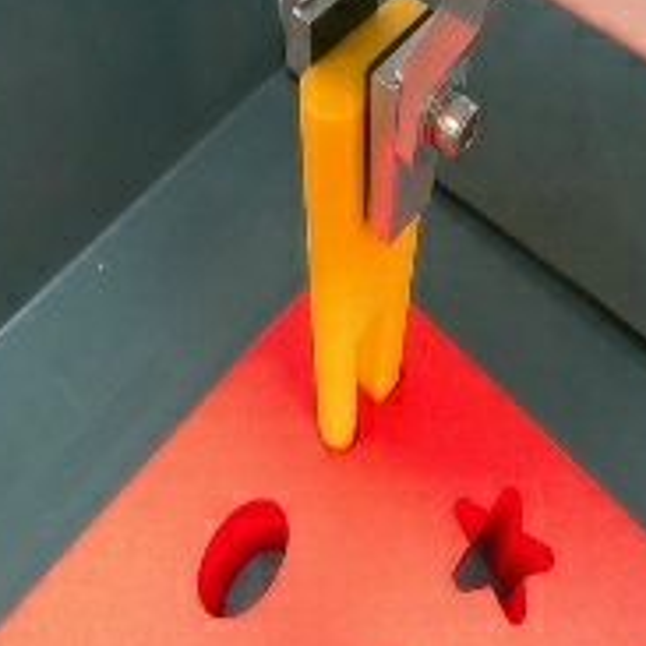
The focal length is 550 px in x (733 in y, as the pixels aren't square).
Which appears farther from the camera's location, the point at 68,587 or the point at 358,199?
the point at 68,587

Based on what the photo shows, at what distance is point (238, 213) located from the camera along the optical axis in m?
0.342

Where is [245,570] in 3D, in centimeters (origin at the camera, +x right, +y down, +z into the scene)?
(-3.3, 7.8, 23.6)

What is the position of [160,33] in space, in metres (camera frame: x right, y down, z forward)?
(-0.097, -0.130, 0.325)

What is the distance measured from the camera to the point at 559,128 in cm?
30.7

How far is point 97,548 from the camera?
0.685 ft

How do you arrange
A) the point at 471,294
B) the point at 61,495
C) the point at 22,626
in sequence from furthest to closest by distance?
1. the point at 471,294
2. the point at 61,495
3. the point at 22,626

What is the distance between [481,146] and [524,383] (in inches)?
4.52

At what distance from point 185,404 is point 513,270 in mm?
194

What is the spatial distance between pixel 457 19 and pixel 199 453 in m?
0.165

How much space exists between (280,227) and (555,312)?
0.165 metres

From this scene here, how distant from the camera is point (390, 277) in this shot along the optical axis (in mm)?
175

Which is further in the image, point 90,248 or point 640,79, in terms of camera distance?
point 90,248

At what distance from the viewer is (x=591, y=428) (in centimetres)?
27.7

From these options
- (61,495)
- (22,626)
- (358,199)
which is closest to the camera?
(358,199)

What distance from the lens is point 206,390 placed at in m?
0.290

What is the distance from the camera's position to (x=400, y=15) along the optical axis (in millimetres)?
132

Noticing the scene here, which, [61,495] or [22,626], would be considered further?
[61,495]

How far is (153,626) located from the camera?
0.646 feet

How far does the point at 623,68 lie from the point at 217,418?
25.0 cm

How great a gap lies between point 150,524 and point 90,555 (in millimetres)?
22

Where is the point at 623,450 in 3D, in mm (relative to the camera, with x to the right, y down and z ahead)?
(150, 48, 272)

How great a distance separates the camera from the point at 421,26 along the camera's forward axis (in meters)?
0.122
